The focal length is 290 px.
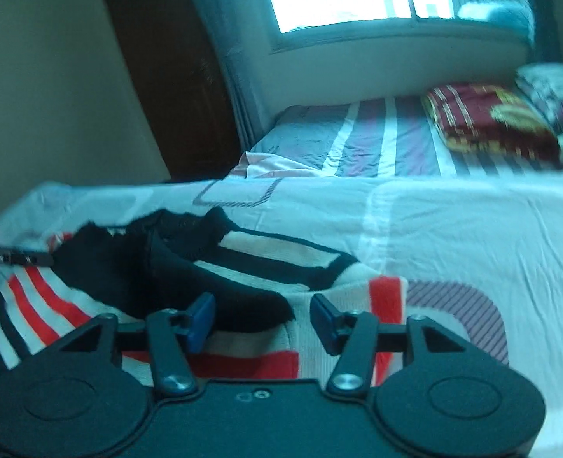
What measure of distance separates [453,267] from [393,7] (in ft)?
5.83

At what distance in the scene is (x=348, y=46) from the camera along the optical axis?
138.7 cm

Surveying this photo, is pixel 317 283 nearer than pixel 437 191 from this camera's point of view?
Yes

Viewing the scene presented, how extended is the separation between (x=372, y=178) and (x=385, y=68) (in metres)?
1.46

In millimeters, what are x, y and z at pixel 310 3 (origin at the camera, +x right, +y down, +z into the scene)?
(201, -1380, 1381)

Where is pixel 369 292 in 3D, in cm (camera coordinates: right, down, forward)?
(5.6, 4.0, 17.4)

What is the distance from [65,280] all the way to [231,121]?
1.81 meters

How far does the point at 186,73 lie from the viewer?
176.5 centimetres

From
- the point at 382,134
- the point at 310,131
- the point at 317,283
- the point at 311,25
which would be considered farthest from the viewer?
the point at 311,25

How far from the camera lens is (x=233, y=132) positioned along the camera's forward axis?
1939mm

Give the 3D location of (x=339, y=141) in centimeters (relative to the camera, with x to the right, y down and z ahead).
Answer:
(23.8, -35.6, 112.7)

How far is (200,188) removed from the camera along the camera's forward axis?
39.0cm

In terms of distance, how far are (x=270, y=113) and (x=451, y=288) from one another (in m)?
1.76

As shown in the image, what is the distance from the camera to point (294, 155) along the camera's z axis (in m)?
1.08

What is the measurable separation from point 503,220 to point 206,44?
6.426 ft

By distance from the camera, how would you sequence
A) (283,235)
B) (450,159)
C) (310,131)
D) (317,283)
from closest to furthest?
1. (317,283)
2. (283,235)
3. (450,159)
4. (310,131)

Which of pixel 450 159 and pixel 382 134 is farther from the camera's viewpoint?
pixel 382 134

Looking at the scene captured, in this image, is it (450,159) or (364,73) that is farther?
(364,73)

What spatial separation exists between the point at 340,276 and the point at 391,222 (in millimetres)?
83

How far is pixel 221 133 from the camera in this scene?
197.3 centimetres

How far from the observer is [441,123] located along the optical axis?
896 millimetres

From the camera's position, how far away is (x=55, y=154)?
150.7 centimetres

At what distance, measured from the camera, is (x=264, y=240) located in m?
0.26
